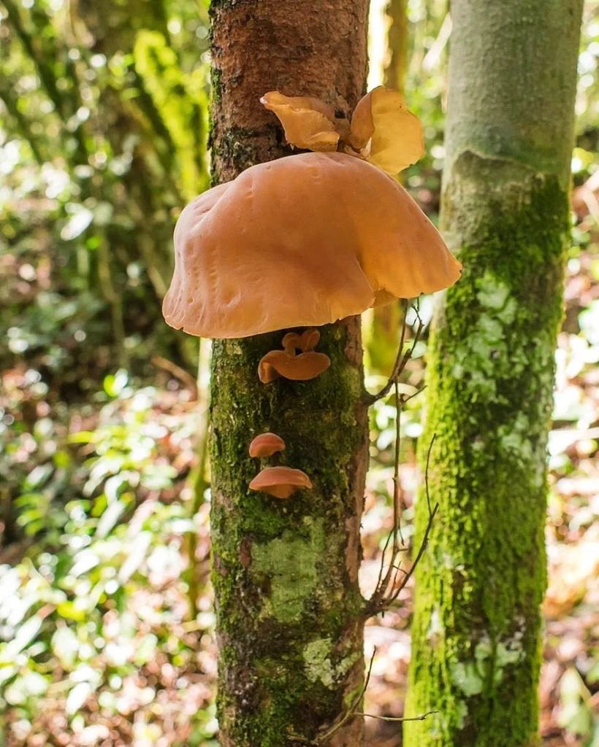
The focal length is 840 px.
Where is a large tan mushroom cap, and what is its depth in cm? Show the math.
Position in the image: (302, 249)
Edges: (176, 271), (434, 226)
Apparent size = sqrt((434 - 176)**2 + (271 - 226)**2) = 262 px
Real size ~ 13.1 cm
Depth = focal length * real size / apparent size = 840 * 13.1 / 262 = 42.0 cm
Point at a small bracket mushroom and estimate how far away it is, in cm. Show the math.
Position in the image: (291, 366)
Edges: (258, 368), (329, 363)
Apparent size = sqrt((329 - 258)**2 + (368 - 363)**2) = 71 px
Real size ~ 3.8 cm
Depth = focal length * real size / apparent size = 840 * 3.8 / 71 = 45.0 cm
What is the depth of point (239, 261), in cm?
42.4
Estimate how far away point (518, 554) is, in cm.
65.0
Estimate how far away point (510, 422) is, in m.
0.64
